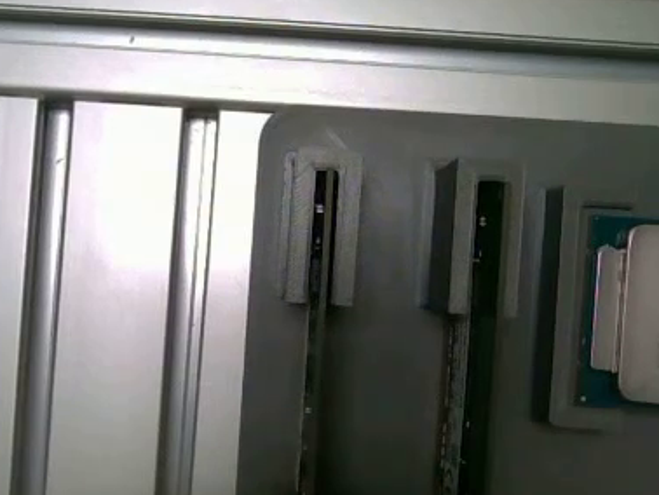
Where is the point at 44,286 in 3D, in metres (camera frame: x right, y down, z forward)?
(-0.079, 0.011, 0.182)

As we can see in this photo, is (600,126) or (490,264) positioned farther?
(600,126)

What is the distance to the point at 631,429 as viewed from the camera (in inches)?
7.04

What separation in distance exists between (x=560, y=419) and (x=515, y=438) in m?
0.014

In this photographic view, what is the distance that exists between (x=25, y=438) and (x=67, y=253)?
53mm

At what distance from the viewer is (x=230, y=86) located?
18.4cm

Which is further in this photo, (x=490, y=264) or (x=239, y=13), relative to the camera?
(x=239, y=13)

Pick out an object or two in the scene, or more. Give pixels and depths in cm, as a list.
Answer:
- grey holder (386,448): 17.4 cm

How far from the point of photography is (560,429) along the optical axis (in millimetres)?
177

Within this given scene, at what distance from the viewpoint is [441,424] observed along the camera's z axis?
175mm

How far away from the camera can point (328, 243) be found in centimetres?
15.3

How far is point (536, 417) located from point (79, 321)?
0.121 metres

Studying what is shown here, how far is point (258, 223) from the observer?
0.176 metres

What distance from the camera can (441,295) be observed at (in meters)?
0.163

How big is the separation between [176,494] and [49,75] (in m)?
0.119

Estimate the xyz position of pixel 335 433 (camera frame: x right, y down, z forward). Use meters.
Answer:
(0.001, 0.047, 0.174)

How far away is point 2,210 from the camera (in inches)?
7.07
